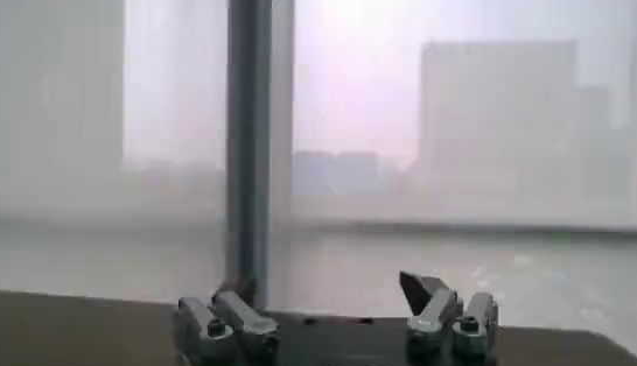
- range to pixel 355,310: 566 millimeters.
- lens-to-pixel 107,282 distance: 588 millimeters.
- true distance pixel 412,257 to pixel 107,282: 472 millimeters.
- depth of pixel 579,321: 542 millimeters.
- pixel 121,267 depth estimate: 584 millimeters.
